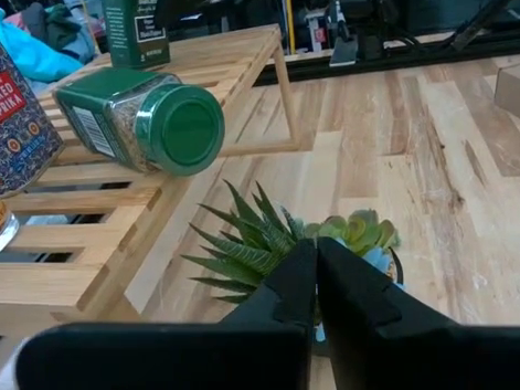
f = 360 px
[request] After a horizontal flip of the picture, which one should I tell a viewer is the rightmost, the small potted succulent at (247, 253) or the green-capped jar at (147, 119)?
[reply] the green-capped jar
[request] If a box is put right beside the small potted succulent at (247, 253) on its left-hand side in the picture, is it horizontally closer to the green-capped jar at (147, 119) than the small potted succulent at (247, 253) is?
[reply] yes
